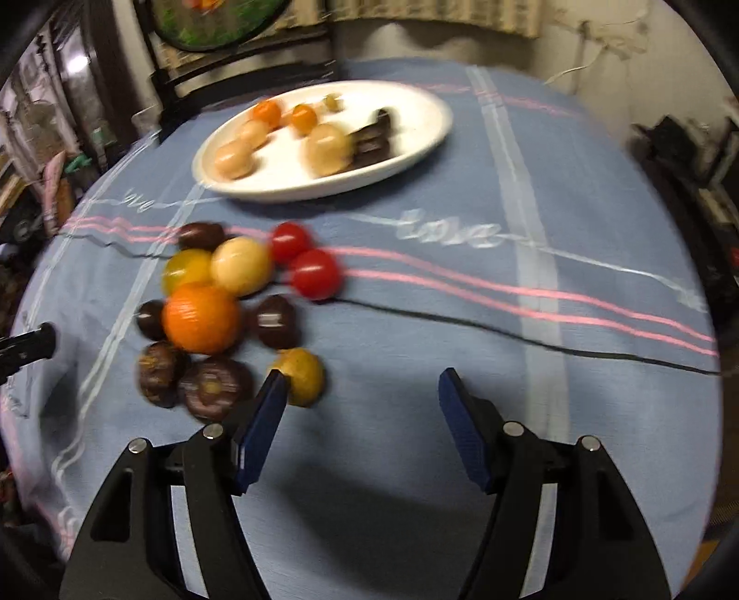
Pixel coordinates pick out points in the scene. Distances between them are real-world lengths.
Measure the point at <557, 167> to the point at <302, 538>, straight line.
34 cm

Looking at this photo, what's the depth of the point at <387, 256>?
18 cm

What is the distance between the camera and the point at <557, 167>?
21 cm

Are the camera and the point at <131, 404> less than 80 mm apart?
No

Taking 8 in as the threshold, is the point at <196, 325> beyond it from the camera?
No

